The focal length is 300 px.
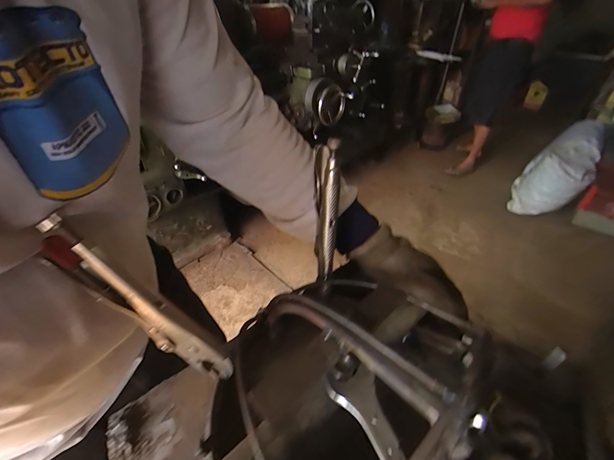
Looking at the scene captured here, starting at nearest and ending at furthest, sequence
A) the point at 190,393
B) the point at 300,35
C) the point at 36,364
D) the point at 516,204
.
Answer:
the point at 36,364 → the point at 190,393 → the point at 300,35 → the point at 516,204

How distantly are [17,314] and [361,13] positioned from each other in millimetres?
1961

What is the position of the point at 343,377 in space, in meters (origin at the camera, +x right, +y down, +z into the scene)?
(0.028, 0.114, 0.230)

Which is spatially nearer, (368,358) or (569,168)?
(368,358)

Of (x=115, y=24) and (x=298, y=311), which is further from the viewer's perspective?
(x=298, y=311)

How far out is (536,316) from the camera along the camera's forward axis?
4.325 ft

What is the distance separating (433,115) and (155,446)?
7.927 feet

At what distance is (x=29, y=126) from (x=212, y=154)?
0.561 feet

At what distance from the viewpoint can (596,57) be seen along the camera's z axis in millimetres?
1880

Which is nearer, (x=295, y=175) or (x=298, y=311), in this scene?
(x=298, y=311)

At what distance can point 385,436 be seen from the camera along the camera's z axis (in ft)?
0.647

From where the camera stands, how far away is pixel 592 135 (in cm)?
161.8

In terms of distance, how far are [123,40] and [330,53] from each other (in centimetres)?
136.9

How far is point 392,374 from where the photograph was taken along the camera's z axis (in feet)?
0.630

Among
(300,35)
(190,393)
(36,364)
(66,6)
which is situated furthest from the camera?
(300,35)

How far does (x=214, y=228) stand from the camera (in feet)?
5.102

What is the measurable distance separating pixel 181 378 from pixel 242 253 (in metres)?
1.284

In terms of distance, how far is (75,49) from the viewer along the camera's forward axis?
6.42 inches

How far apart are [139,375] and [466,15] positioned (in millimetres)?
2218

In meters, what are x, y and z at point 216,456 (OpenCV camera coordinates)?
(-0.070, 0.175, 0.230)

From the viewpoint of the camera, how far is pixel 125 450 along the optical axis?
23.9cm

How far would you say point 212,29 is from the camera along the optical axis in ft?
0.793

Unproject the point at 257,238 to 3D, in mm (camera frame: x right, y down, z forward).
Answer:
(-276, 46, 1651)
